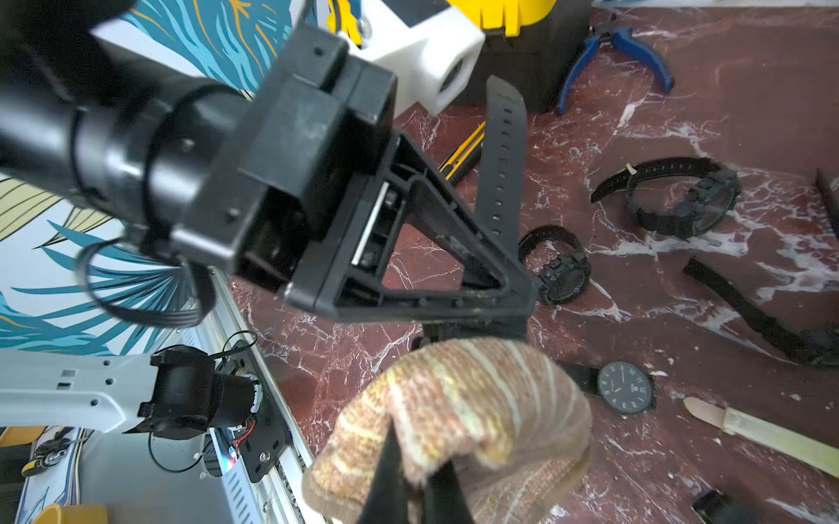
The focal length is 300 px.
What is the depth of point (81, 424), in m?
0.277
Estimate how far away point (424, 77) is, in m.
0.132
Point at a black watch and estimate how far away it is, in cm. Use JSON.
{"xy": [709, 201], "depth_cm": 24.2}
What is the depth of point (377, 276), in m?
0.099
